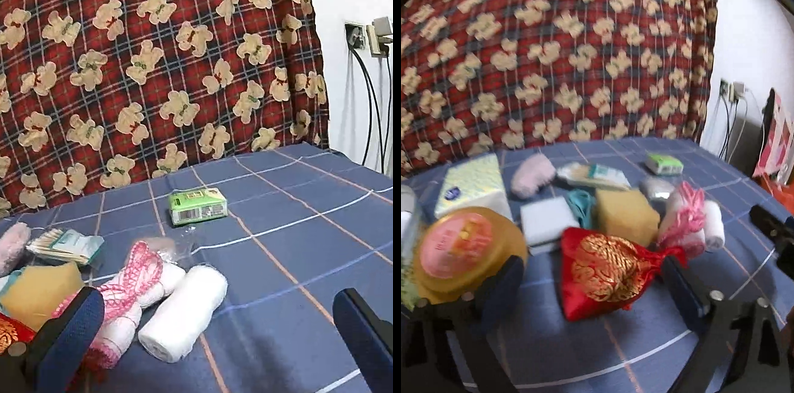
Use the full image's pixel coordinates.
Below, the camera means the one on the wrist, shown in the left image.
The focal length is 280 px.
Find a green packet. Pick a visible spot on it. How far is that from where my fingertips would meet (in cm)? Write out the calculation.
Where the fingertips would meet: at (219, 286), depth ~ 12.9 cm
Green packet: at (199, 206), depth ~ 33.4 cm
Forward = object depth - fingertip depth = 33.4 - 12.9 = 20.5 cm
Right of the fingertips ~ -2.3 cm
Down from the fingertips ~ -4.1 cm
Straight-line distance = sqrt(forward**2 + right**2 + down**2) = sqrt(20.5**2 + (-2.3)**2 + (-4.1)**2) = 21.0 cm
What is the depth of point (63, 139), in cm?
45.0
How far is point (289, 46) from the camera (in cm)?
50.6
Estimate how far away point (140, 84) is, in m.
0.467
